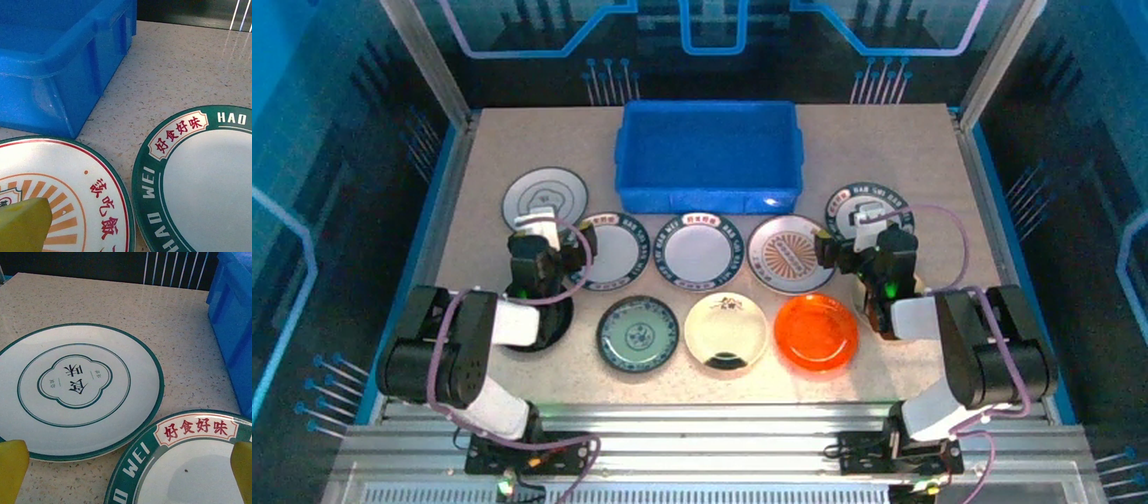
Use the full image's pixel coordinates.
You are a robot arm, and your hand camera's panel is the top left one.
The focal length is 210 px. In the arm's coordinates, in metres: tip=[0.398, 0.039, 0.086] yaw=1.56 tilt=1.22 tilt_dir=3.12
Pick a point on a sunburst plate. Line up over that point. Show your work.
Sunburst plate: pixel (98, 214)
Spot straight below the gripper: (149, 244)
Gap right in the image ≈ -0.039 m
Gap up in the image ≈ 0.024 m
Image right, in the arm's axes = (cos(yaw), sin(yaw)) = (cos(1.56), sin(1.56)) = (0.011, 1.000)
Image up, in the arm's axes = (-sin(yaw), cos(yaw)) = (-1.000, 0.011)
Move = gap right × image right + gap up × image up = -0.039 × (0.011, 1.000) + 0.024 × (-1.000, 0.011) = (-0.024, -0.039) m
Target = tip + move = (0.398, 0.039) + (-0.024, -0.039) = (0.374, 0.000) m
Length of the move = √((-0.024)² + (-0.039)²) = 0.046 m
Already lined up (within 0.02 m)? 0.046 ≥ 0.02, so no
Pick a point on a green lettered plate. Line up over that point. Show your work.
Green lettered plate: pixel (236, 181)
Spot straight below the gripper: (149, 244)
Gap right in the image ≈ 0.077 m
Gap up in the image ≈ 0.057 m
Image right, in the arm's axes = (cos(yaw), sin(yaw)) = (cos(1.56), sin(1.56)) = (0.011, 1.000)
Image up, in the arm's axes = (-sin(yaw), cos(yaw)) = (-1.000, 0.011)
Move = gap right × image right + gap up × image up = 0.077 × (0.011, 1.000) + 0.057 × (-1.000, 0.011) = (-0.056, 0.078) m
Target = tip + move = (0.398, 0.039) + (-0.056, 0.078) = (0.342, 0.117) m
Length of the move = √((-0.056)² + 0.078²) = 0.096 m
Already lined up (within 0.02 m)? 0.096 ≥ 0.02, so no
